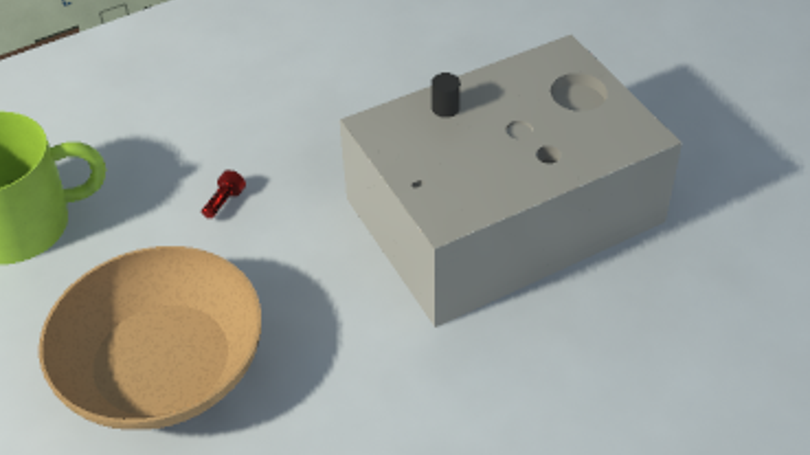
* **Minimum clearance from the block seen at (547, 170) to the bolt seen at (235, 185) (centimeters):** 7
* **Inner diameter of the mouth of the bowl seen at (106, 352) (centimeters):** 12
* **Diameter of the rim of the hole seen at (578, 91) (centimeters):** 4
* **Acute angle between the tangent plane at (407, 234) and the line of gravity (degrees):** 1
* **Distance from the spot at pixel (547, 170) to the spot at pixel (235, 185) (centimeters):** 23
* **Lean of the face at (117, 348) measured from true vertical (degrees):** 90
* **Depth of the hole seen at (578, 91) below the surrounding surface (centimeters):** 1
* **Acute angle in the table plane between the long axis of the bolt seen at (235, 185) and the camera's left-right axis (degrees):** 65
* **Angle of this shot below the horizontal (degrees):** 48
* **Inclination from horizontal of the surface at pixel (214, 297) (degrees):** 41
